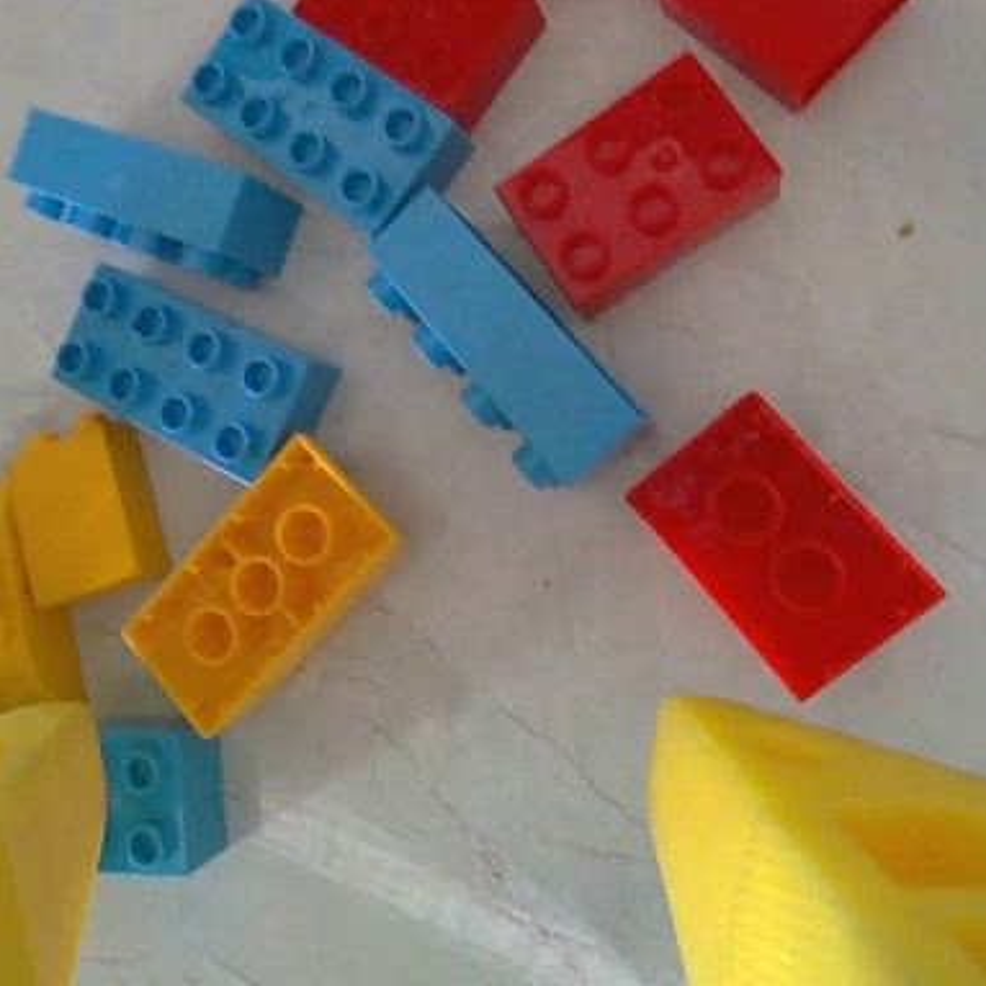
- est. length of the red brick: 4.7 centimetres.
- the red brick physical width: 3.1 centimetres.
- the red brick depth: 18.3 centimetres.
